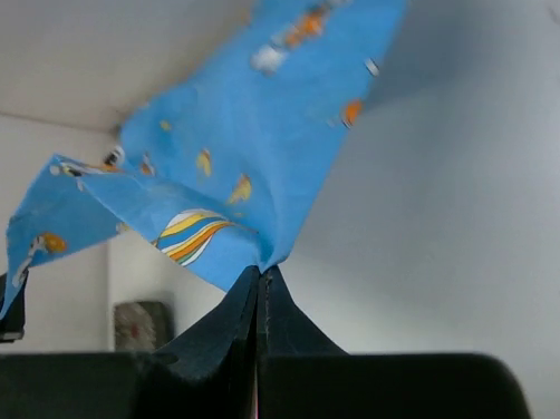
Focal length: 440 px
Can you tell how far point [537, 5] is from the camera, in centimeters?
31.4 centimeters
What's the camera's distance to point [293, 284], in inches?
19.0 inches
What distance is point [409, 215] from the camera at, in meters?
0.381 meters
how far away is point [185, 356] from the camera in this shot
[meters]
0.075 meters
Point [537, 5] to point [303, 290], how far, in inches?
12.7 inches
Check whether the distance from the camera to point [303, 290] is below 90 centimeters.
yes
